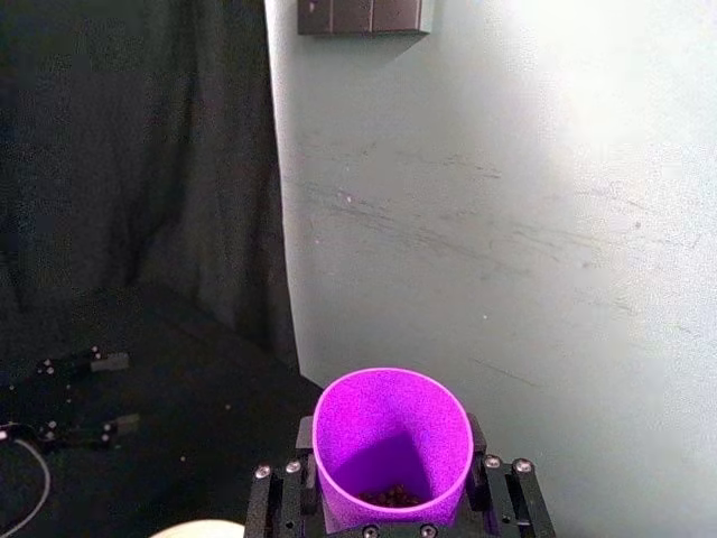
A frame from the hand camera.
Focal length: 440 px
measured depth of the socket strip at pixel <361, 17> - 72 cm
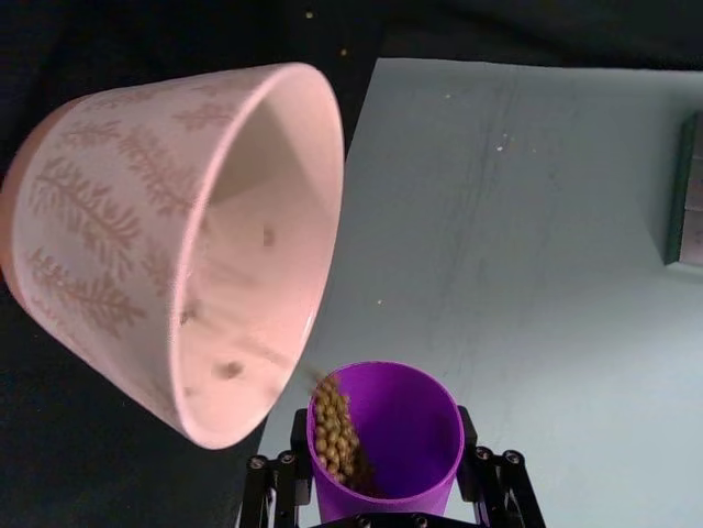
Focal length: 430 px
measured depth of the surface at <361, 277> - 76 cm
